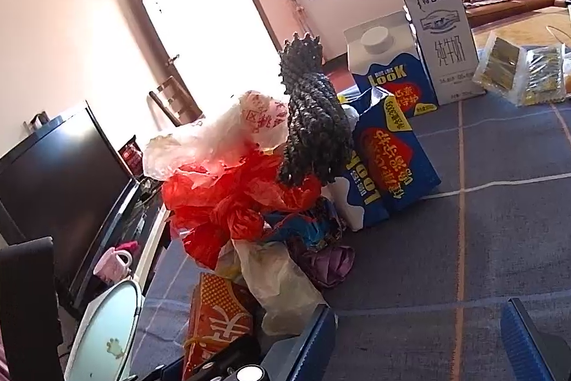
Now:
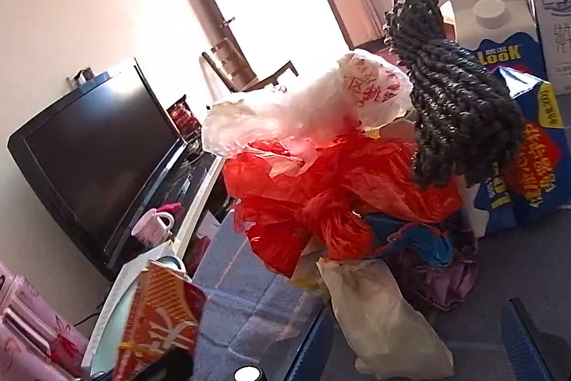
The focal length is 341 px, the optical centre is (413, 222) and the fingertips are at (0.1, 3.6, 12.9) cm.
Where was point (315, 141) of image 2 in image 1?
[226, 162]
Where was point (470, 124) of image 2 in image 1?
[306, 137]
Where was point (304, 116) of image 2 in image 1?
[214, 143]
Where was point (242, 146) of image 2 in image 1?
[173, 170]
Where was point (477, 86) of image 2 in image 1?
[314, 109]
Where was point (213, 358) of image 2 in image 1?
[162, 352]
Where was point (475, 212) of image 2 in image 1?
[350, 207]
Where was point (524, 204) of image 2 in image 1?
[390, 197]
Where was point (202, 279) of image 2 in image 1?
[152, 294]
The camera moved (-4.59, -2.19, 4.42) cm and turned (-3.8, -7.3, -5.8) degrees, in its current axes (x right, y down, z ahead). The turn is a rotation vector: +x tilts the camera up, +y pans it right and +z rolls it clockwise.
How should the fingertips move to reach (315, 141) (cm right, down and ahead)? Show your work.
Same point in image 1: (226, 162)
Lens distortion: too large to triangulate
Depth ≈ 16.5 cm
Right of the camera ≈ -5.0 cm
Down from the camera ≈ -4.1 cm
From the fingertips = (right, down, depth) - fingertips = (-5.0, -4.1, 16.5) - (0.1, 3.6, 12.9) = (-5.1, -7.7, 3.6) cm
Between the fingers? no
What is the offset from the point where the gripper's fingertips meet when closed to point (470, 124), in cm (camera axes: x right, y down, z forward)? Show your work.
Same point in image 1: (306, 137)
Lens distortion: too large to triangulate
Depth ≈ 11.1 cm
Right of the camera = (x - centre x) × depth / focal length = (470 - 413) × 11.1 / 341 = 1.9 cm
Down from the camera = (y - centre y) × depth / focal length = (124 - 222) × 11.1 / 341 = -3.2 cm
From the fingertips = (right, down, depth) - fingertips = (1.9, -3.2, 11.1) - (0.1, 3.6, 12.9) = (1.8, -6.8, -1.8) cm
Between the fingers? no
